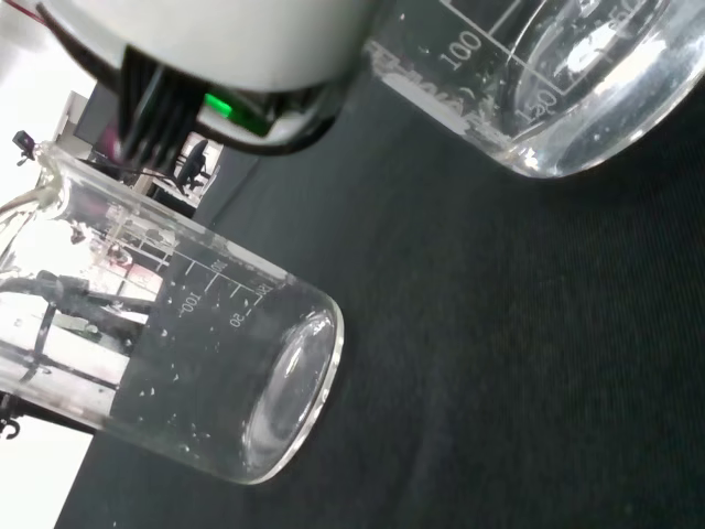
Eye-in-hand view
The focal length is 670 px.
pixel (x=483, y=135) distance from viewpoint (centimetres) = 13.0
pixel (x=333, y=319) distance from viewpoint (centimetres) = 20.2
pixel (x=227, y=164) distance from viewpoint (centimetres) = 67.0
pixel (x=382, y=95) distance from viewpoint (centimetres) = 29.3
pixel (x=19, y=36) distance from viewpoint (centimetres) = 403.7
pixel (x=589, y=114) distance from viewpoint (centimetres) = 11.8
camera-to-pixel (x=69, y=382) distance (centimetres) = 16.8
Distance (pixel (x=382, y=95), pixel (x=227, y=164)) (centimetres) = 40.2
